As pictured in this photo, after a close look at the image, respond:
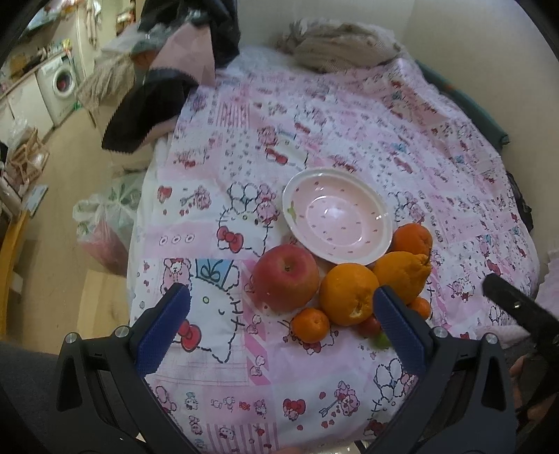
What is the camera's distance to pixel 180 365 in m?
0.194

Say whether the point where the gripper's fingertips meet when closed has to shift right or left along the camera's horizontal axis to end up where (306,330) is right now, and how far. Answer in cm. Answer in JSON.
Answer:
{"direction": "right", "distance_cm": 2.9}

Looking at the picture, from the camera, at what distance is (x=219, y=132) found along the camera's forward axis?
16.99 inches

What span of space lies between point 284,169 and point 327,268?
206 millimetres

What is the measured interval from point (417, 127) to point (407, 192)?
42.6 centimetres

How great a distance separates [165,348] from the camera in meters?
0.075

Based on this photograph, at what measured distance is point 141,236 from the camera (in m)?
0.283

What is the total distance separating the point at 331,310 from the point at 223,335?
0.439ft

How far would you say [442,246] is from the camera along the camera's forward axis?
0.364m

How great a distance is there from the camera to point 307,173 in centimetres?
38.5

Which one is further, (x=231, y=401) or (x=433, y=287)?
(x=433, y=287)

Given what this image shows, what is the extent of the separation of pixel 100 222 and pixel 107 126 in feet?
1.160

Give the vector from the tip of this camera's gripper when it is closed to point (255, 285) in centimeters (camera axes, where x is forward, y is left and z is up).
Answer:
(11.7, 3.0, -3.8)

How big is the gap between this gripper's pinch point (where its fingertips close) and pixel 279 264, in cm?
10.9

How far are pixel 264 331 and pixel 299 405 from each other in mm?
108

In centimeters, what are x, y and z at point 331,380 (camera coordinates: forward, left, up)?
(20.9, -6.2, -19.4)

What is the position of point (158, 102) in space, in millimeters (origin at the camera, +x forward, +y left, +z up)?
(362, 270, 266)

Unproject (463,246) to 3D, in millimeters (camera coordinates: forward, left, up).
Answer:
(358, -419, -52)

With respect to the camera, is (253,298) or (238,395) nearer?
(238,395)

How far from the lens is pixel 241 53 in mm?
947

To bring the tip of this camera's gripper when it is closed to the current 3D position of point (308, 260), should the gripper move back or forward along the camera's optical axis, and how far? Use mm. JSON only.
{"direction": "forward", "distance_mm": 116}

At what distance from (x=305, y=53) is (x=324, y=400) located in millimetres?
1184

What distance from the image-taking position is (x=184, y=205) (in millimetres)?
321

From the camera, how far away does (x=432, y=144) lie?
1.978ft

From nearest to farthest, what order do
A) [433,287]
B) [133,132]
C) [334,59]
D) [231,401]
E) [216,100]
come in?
[231,401] < [433,287] < [133,132] < [216,100] < [334,59]

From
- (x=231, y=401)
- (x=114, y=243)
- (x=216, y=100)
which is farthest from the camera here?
(x=114, y=243)

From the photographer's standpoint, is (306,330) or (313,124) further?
(313,124)
